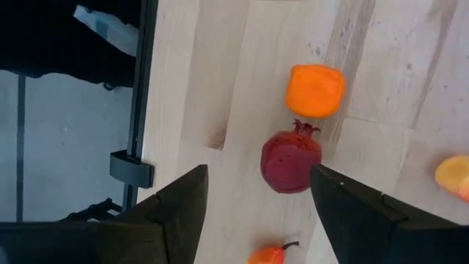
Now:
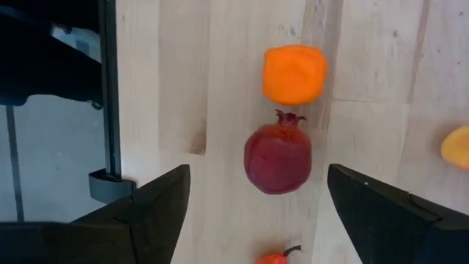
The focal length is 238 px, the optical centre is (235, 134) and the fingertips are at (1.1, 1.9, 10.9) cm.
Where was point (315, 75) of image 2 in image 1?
[334, 94]
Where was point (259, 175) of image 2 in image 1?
[273, 175]
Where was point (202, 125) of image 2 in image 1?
[223, 123]
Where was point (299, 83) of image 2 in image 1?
[319, 100]
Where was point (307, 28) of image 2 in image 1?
[331, 50]
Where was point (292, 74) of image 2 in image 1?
[313, 90]
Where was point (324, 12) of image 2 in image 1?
[348, 38]
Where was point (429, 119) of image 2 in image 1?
[429, 146]
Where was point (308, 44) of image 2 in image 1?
[330, 65]
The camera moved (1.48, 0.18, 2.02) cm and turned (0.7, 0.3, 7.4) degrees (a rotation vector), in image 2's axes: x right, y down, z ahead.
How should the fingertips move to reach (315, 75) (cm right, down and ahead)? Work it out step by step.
Same point in image 1: (334, 94)
Lens distortion: small
Without the rotation = (334, 94) rotated by (-0.7, -0.3, -7.4) degrees = (327, 85)
Parallax in x = 327 - 315 = 12 px
Pixels from centre = 327 - 235 = 92 px
Depth = (focal length * move right - pixels from centre * move ahead) / parallax = (238 * 1.48 - 92 * 2.02) / 12 = (352.24 - 185.84) / 12 = 166.4 / 12 = 13.9 cm
Right of the camera = (x - centre x) * depth / focal length = (315 - 235) * 13.9 / 238 = 4.7 cm
Down from the camera = (y - centre y) * depth / focal length = (75 - 134) * 13.9 / 238 = -3.4 cm
From the fingertips = (right, down, depth) - fingertips = (4.7, -3.4, 13.9) - (1.1, 1.9, 10.9) = (3.6, -5.3, 3.0) cm
Between the fingers? no
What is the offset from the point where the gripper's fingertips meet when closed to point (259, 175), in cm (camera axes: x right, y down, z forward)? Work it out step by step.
Same point in image 1: (273, 175)
Lens distortion: small
Without the rotation = (273, 175) rotated by (-0.7, -0.3, -7.4) degrees = (277, 173)
Parallax in x = 277 - 259 = 18 px
Pixels from centre = 277 - 235 = 42 px
Depth = (focal length * move right - pixels from centre * move ahead) / parallax = (238 * 1.48 - 42 * 2.02) / 18 = (352.24 - 84.84) / 18 = 267.4 / 18 = 14.9 cm
Right of the camera = (x - centre x) * depth / focal length = (259 - 235) * 14.9 / 238 = 1.5 cm
Down from the camera = (y - centre y) * depth / focal length = (175 - 134) * 14.9 / 238 = 2.6 cm
From the fingertips = (right, down, depth) - fingertips = (1.5, 2.6, 14.9) - (1.1, 1.9, 10.9) = (0.4, 0.7, 4.0) cm
Between the fingers? no
